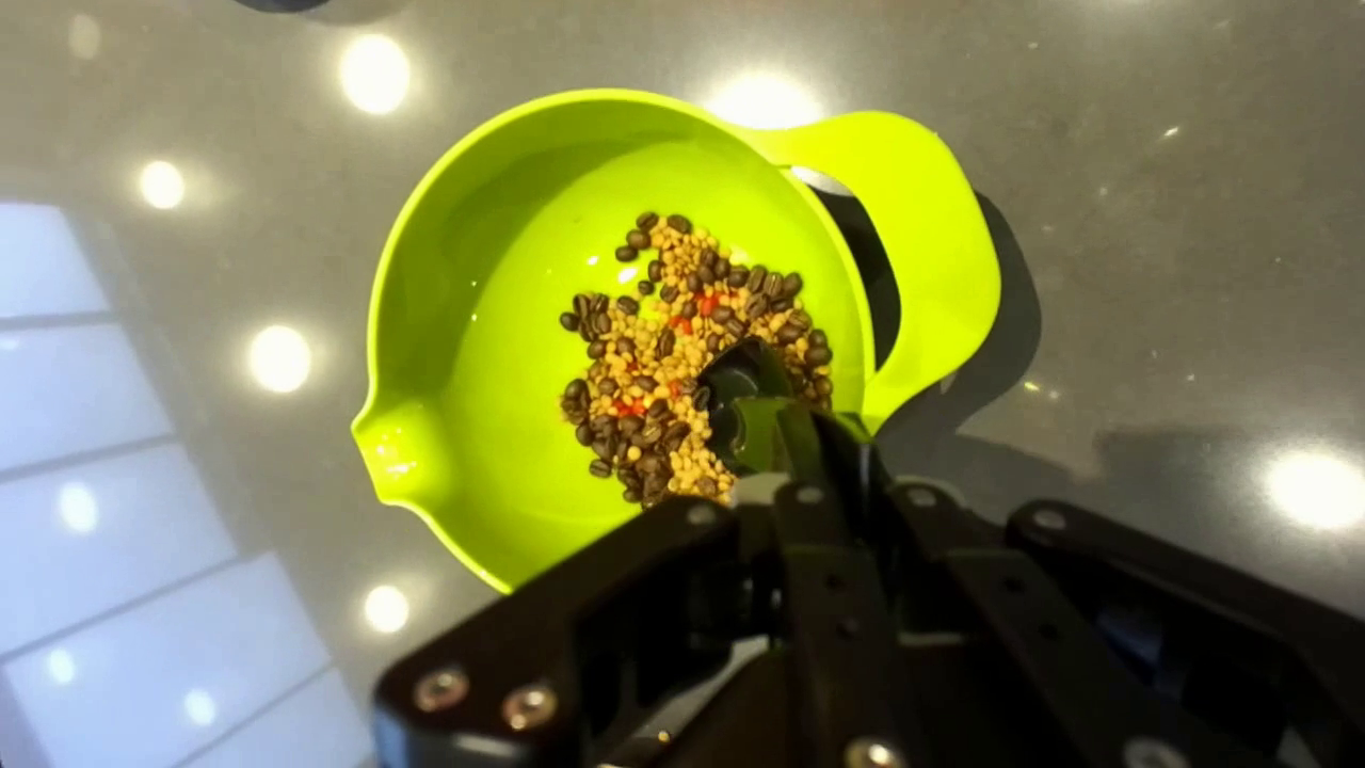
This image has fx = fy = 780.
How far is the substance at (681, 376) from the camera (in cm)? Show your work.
Actual size ~ 12.1 cm
Edges: (601, 477), (767, 269)
Size in the image = sqrt((767 - 601)**2 + (477 - 269)**2) = 266 px
Distance from the camera = focal length * actual size / size in the image = 780 * 12.1 / 266 = 35.5 cm
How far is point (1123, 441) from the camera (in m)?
0.301
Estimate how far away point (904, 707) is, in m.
0.074
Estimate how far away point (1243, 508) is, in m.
0.292
